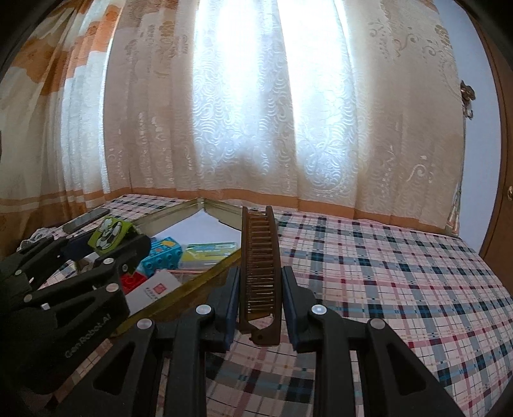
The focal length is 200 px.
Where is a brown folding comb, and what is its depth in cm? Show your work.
Position in the image: (260, 265)
Edge pixels: (240, 275), (281, 276)
Size in the image = sqrt((281 - 240)**2 + (276 - 275)**2) = 41 px
True size ~ 2.4 cm
Depth = focal length * true size / size in the image = 200 * 2.4 / 41 = 11.7 cm
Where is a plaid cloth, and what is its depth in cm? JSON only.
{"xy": [252, 382], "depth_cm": 12.6}
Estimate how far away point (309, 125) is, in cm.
39.9
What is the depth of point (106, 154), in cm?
54.5
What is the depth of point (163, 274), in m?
0.18
